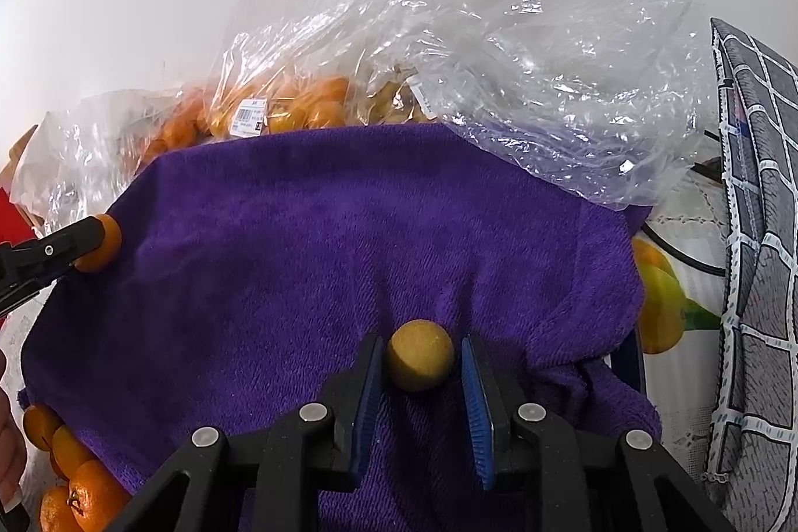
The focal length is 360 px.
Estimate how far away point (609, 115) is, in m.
0.152
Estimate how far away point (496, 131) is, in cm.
16.6
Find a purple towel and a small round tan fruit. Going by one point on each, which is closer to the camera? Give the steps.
Purple towel: pixel (255, 268), depth ≈ 18.1 cm
Small round tan fruit: pixel (419, 352), depth ≈ 11.5 cm
Comparison: 11.5 < 18.1
Answer: small round tan fruit
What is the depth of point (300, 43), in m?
0.272
